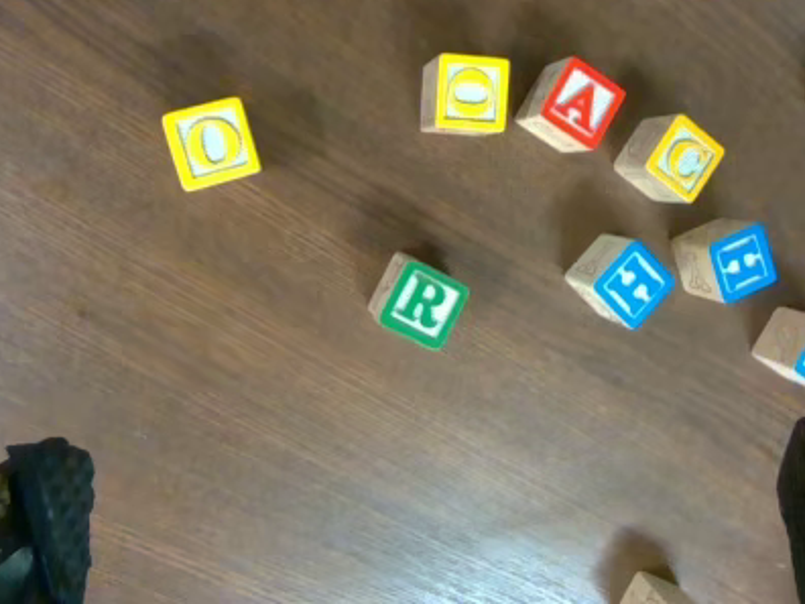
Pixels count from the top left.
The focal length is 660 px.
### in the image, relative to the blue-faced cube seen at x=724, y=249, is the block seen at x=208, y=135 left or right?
left

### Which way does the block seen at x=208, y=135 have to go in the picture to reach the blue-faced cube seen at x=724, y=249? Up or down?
down

